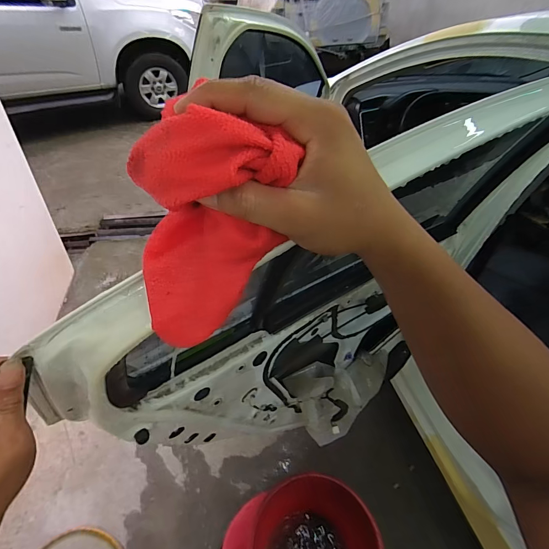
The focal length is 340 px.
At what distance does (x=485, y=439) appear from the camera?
0.258 m

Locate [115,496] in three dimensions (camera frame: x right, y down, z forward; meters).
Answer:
(-0.582, 0.809, 1.286)

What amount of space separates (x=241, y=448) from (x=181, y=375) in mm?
1133

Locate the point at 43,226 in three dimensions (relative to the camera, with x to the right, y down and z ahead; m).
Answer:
(-1.124, -0.236, 1.657)

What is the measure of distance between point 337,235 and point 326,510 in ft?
3.122

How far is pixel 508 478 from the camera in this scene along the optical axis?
25.3 cm

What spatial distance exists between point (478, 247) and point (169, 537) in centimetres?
139.8

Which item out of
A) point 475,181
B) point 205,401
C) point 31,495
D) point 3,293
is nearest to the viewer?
point 205,401

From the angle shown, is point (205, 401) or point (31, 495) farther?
point (31, 495)

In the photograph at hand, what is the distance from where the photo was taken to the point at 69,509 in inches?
48.48

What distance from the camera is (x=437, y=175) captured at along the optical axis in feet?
2.967

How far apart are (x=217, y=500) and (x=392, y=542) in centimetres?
65.4

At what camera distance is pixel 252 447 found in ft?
4.694

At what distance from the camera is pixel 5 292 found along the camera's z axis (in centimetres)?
140.7

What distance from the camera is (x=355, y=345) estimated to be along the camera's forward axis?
2.863ft

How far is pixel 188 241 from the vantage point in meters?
0.233

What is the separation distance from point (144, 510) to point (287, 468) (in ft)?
1.758

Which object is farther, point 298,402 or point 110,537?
point 110,537

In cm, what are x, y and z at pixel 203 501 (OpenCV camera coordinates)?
(-26.2, 83.7, 130.1)

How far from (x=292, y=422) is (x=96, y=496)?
89.0 centimetres

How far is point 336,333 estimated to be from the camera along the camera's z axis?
75.0 centimetres

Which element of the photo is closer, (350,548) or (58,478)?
(350,548)

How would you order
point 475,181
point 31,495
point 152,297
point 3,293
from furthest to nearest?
point 3,293
point 31,495
point 475,181
point 152,297
